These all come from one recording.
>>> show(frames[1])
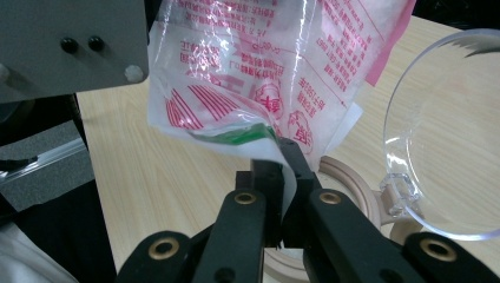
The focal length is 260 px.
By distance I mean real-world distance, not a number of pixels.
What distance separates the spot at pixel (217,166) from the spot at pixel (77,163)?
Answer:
118.8cm
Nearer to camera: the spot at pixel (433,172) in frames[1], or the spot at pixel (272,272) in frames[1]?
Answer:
the spot at pixel (272,272) in frames[1]
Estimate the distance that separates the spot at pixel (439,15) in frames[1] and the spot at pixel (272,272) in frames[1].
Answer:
200.1cm
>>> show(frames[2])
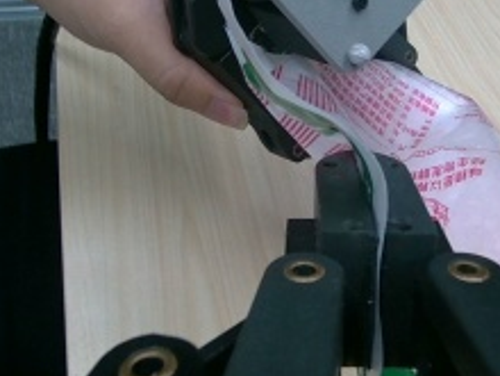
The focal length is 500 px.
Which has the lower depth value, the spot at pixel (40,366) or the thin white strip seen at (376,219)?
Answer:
the thin white strip seen at (376,219)
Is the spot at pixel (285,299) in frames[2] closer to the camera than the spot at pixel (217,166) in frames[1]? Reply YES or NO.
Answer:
YES
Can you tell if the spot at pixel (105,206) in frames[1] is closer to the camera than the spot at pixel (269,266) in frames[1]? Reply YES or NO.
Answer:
NO
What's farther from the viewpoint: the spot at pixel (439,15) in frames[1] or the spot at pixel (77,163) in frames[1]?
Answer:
the spot at pixel (439,15) in frames[1]
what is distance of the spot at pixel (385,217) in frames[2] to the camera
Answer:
8.1cm
